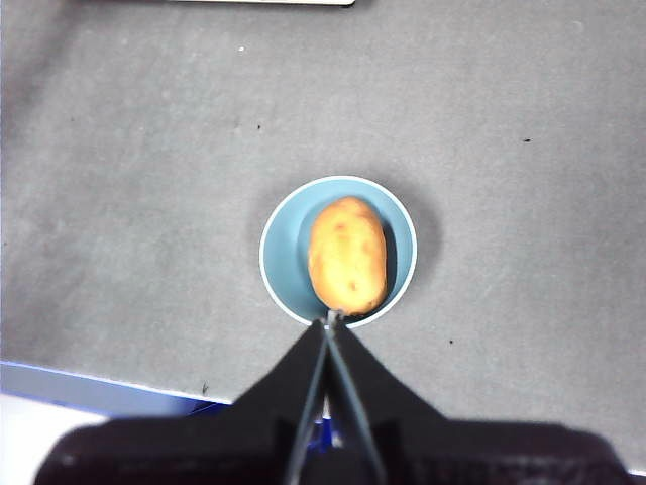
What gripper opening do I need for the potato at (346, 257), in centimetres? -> about 5.9 centimetres
